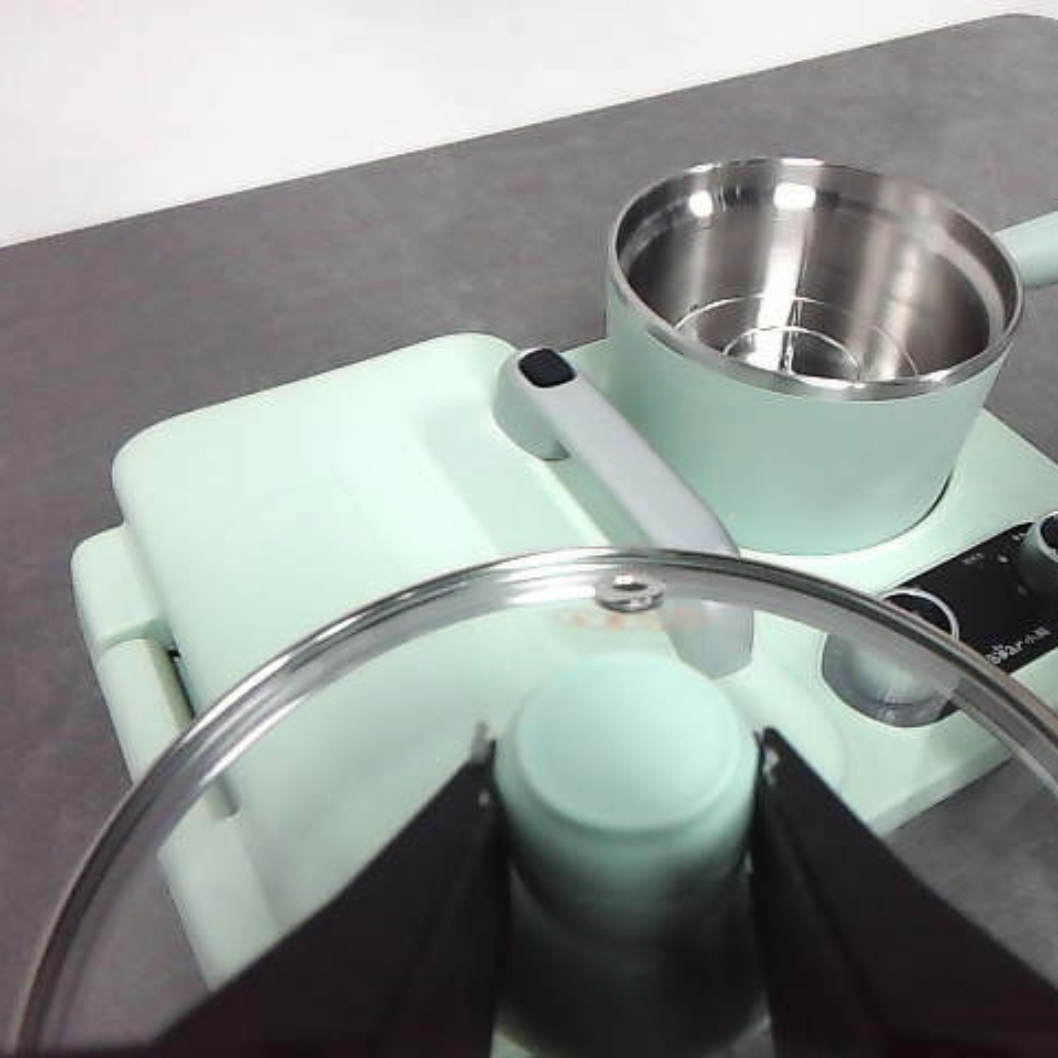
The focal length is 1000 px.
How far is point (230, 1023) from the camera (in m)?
0.07
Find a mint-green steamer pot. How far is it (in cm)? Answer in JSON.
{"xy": [816, 318], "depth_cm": 45.0}
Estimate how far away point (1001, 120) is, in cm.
79.2
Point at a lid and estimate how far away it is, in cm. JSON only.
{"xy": [565, 682], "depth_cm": 11.7}
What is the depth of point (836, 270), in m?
0.44
